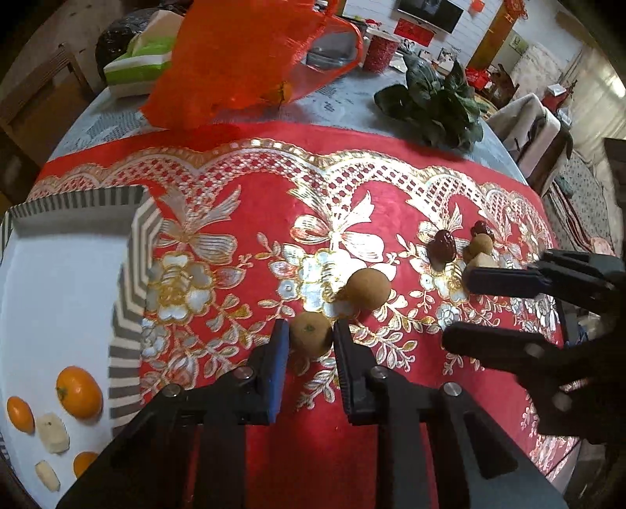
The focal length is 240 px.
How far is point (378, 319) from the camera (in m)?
0.15
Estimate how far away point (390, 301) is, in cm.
15.9
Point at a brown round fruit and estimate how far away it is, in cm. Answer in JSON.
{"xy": [309, 329], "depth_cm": 11.8}
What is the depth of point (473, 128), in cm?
22.8
